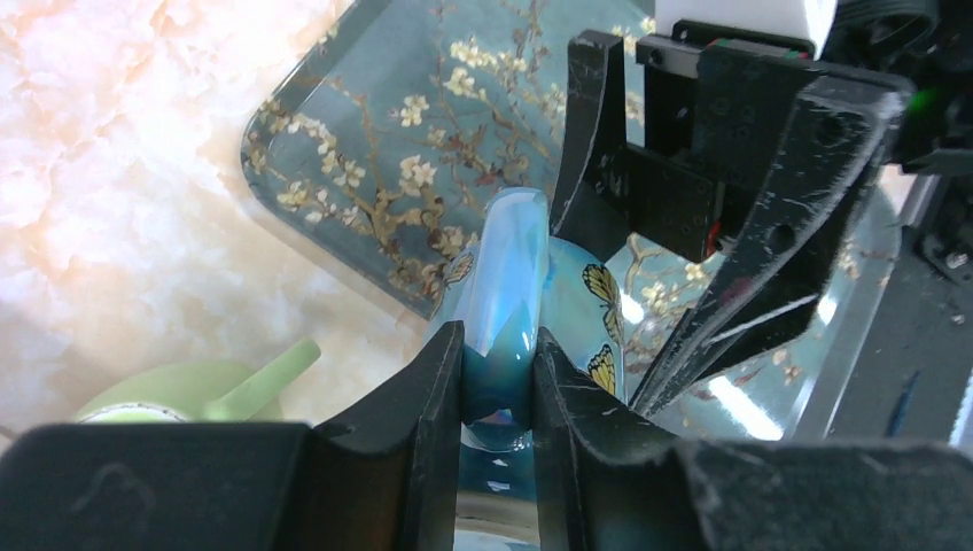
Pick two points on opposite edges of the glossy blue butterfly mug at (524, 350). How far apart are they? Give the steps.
Actual size ≈ 8.9 cm
Edges: (519, 188), (530, 500)
Size in the image = sqrt((530 - 519)^2 + (500 - 188)^2) = 312 px
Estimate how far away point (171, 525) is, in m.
0.03
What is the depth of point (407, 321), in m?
0.31
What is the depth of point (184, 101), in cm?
29.4
